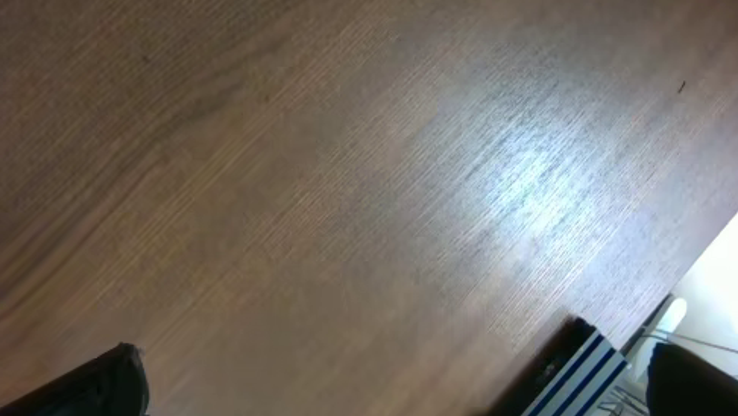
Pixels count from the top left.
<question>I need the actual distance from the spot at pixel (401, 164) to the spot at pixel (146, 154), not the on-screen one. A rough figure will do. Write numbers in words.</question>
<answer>Sixteen centimetres</answer>
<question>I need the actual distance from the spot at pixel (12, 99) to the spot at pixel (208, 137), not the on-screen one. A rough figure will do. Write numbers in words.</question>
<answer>Ten centimetres</answer>
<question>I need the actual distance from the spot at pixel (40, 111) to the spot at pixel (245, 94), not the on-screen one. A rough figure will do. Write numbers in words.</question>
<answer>Eleven centimetres</answer>
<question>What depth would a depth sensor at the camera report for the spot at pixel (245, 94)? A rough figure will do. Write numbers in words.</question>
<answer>Thirty centimetres</answer>
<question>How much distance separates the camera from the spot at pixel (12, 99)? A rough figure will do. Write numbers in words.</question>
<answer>Twenty-seven centimetres</answer>
